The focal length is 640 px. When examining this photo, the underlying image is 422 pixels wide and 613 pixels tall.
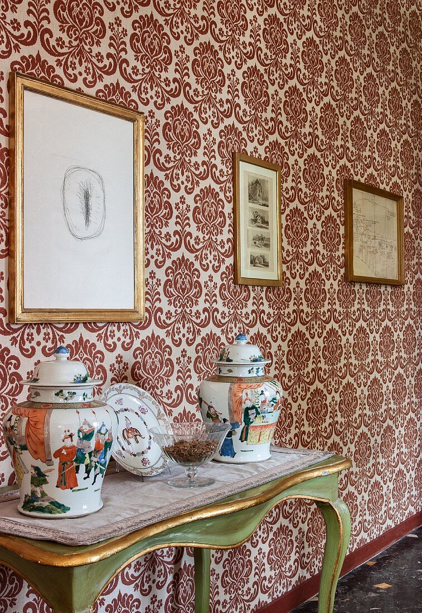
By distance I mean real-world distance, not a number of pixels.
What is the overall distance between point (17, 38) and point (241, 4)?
1.20 m

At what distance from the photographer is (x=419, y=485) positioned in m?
4.08

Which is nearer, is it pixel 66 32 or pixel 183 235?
pixel 66 32

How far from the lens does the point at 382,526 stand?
360cm

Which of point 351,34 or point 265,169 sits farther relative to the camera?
point 351,34

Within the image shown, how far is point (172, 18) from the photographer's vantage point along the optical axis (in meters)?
2.28

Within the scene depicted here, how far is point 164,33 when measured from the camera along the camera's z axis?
2.24 meters

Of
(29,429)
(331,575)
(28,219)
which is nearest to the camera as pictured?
(29,429)

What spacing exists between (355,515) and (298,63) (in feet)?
7.47

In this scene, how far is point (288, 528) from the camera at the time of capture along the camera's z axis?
2814mm

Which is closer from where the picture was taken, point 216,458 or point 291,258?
point 216,458

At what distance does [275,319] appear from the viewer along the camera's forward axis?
2.79m

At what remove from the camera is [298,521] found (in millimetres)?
2887

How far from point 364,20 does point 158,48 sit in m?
1.82

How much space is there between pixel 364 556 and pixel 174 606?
5.05 ft

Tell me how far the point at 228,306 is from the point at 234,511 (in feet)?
3.44

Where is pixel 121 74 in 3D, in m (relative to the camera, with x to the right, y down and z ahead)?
(-0.29, -0.75, 2.07)

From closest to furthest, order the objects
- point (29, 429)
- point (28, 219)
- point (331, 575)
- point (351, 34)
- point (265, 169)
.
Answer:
1. point (29, 429)
2. point (28, 219)
3. point (331, 575)
4. point (265, 169)
5. point (351, 34)

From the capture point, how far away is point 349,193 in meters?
3.32

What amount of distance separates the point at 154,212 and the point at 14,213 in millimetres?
577

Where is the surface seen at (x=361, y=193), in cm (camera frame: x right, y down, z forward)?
(81, -61, 345)

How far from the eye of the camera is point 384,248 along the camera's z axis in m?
3.67

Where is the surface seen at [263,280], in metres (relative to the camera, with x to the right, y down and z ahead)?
(0.22, -0.11, 2.68)
